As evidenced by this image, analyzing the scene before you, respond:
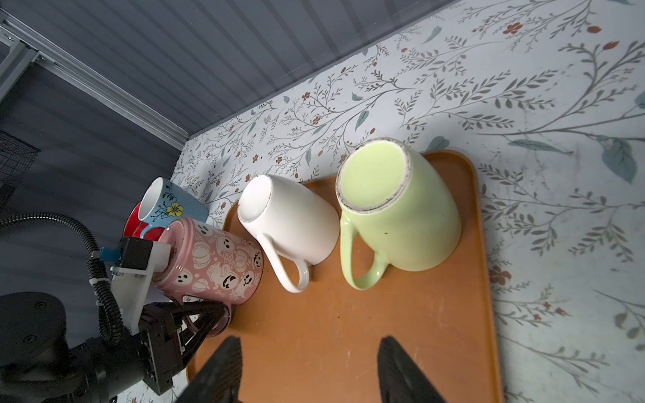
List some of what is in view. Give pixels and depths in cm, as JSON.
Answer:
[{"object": "pink mug", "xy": [212, 265], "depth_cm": 30.1}]

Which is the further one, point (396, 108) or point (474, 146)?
point (396, 108)

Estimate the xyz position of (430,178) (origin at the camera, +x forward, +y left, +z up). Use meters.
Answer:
(0.183, -0.076, 0.015)

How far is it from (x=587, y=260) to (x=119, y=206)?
0.899 m

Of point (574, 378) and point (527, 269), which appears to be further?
point (527, 269)

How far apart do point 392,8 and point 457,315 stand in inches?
15.65

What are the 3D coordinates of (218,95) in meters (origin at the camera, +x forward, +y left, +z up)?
(0.626, 0.261, 0.245)

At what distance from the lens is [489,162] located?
0.795 ft

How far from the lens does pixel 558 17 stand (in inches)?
10.22

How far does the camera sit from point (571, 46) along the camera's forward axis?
24.3cm

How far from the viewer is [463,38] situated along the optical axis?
1.040 ft

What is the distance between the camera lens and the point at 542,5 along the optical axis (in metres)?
0.274

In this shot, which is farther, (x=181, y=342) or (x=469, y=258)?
(x=181, y=342)

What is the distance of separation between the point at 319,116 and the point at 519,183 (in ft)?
0.961

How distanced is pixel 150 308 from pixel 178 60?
506 mm

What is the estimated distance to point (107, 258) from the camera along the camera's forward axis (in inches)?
9.86

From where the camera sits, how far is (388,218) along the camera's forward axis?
16.9 centimetres

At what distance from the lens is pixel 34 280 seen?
53.8 centimetres
